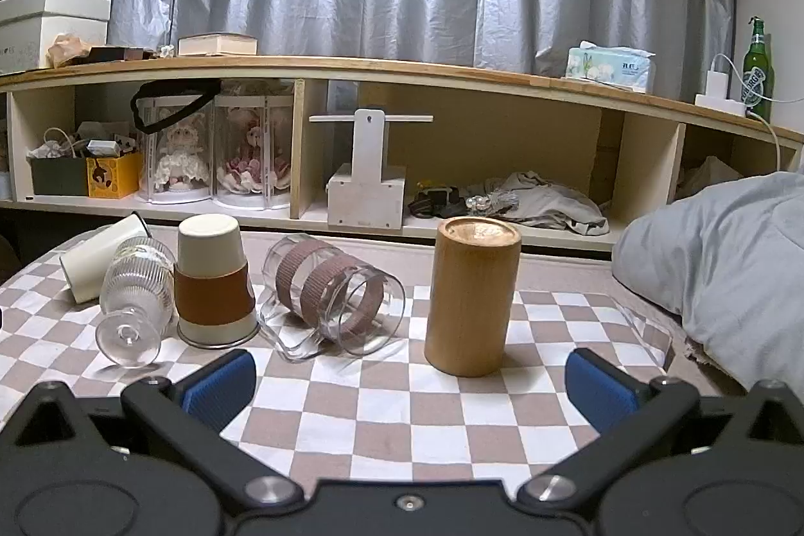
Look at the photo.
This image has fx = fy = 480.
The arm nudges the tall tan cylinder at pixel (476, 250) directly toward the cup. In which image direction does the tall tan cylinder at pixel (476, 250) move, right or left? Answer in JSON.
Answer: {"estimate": "left"}
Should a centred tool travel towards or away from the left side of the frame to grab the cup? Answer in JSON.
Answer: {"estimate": "towards"}
